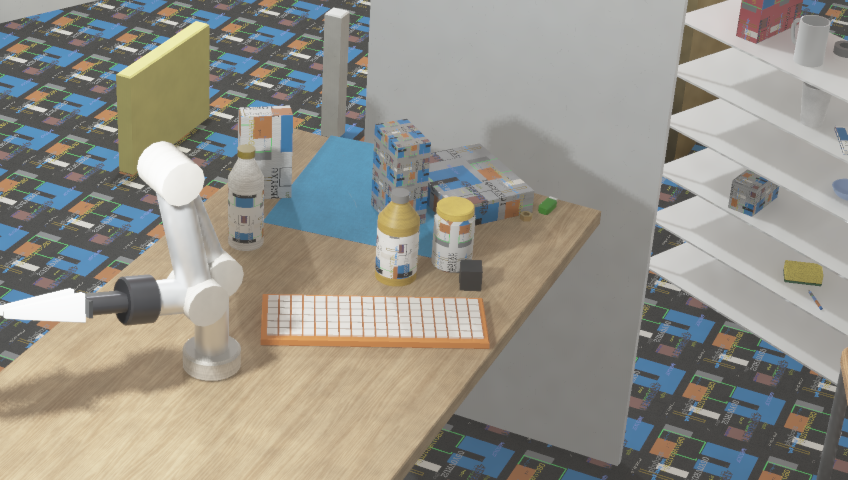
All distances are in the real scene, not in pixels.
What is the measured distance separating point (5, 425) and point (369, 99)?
4.546 feet

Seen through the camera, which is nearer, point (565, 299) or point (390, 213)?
point (390, 213)

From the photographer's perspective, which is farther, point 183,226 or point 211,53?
point 211,53

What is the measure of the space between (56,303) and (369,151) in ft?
3.308

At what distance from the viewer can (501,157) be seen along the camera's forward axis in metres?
3.628

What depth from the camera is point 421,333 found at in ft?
9.081

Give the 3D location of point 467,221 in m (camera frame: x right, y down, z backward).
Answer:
(0.072, -0.031, -2.913)

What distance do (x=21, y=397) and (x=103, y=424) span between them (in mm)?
141

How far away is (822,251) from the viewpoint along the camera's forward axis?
4154 millimetres

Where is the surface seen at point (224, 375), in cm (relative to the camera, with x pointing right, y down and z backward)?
(-30.0, 20.4, -265.2)

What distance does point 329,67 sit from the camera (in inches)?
196.60

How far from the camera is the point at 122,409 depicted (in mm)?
2582

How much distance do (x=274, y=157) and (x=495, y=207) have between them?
0.399 m

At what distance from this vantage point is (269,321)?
109.14 inches

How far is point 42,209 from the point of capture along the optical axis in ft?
15.310

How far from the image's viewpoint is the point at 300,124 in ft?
16.971

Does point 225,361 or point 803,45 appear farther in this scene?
point 803,45
